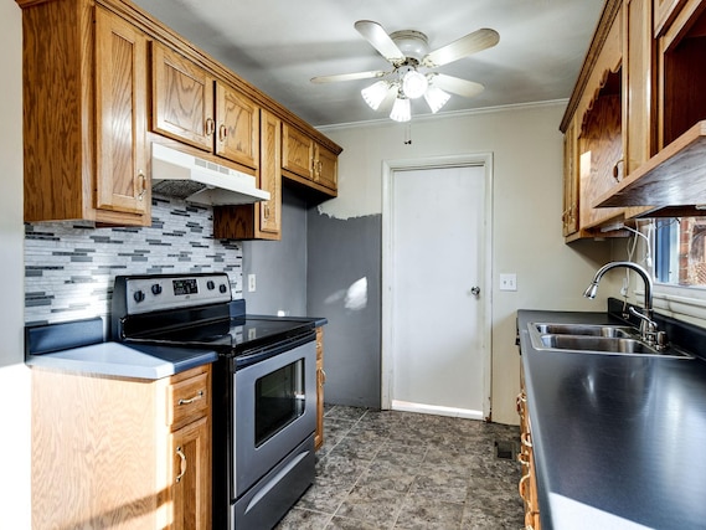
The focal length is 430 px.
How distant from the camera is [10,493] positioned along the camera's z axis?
1.54 meters

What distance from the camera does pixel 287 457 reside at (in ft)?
6.52

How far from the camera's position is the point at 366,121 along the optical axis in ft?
11.2

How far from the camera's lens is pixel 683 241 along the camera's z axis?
1.90 m

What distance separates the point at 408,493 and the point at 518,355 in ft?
4.47

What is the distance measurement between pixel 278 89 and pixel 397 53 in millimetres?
1168

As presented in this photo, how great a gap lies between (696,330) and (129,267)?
7.45ft

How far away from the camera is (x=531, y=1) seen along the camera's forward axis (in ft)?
5.91

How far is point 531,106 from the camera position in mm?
2996

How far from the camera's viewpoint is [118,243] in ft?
6.31

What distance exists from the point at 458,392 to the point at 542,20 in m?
2.47

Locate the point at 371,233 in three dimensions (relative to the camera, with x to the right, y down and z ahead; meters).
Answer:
(0.15, -0.25, 3.44)

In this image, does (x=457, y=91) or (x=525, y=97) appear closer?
(x=457, y=91)

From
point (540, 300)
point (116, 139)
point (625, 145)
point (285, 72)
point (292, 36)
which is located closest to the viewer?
point (625, 145)

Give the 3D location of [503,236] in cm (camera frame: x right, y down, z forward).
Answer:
(108, -21, 309)

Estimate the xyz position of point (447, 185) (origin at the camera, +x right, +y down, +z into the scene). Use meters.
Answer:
(0.72, -0.61, 3.29)

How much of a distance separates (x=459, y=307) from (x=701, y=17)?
8.41ft

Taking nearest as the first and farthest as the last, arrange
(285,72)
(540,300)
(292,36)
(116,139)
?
(116,139) → (292,36) → (285,72) → (540,300)

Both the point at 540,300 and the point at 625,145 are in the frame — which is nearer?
the point at 625,145

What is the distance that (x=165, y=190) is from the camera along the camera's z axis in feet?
6.77

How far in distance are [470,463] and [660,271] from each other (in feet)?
4.79

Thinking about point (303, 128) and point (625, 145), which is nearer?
point (625, 145)

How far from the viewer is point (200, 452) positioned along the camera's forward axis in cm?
157
